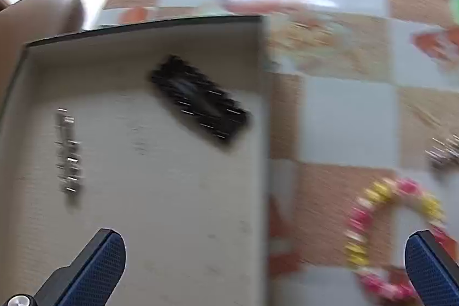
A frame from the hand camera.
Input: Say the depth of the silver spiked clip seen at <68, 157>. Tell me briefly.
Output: Close to 22.0 cm.
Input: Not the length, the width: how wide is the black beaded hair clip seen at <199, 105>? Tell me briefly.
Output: Maybe 3.2 cm.
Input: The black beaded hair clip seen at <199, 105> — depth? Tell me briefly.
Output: I'd estimate 22.2 cm.
